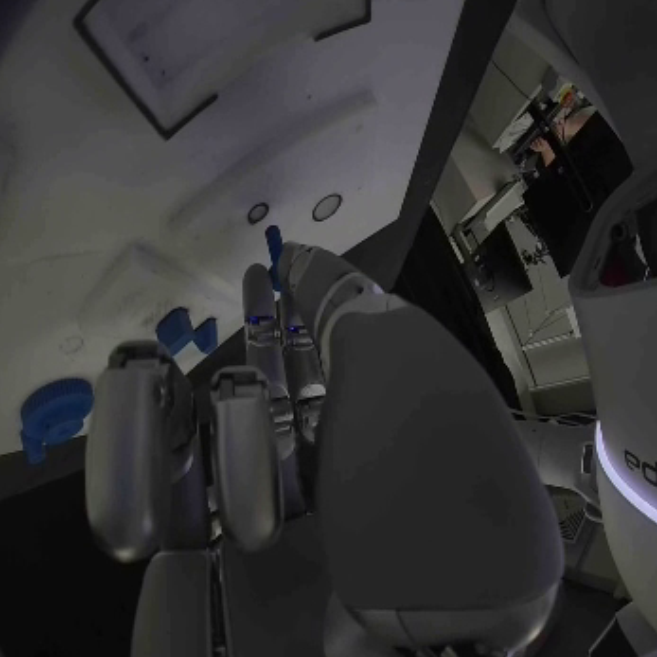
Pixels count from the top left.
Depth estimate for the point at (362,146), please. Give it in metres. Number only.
0.129
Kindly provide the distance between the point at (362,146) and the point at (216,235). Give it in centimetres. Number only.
8.7
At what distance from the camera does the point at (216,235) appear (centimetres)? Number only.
12.7
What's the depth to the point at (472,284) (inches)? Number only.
50.3
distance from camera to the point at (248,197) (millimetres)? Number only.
118
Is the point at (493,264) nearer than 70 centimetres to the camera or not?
No.
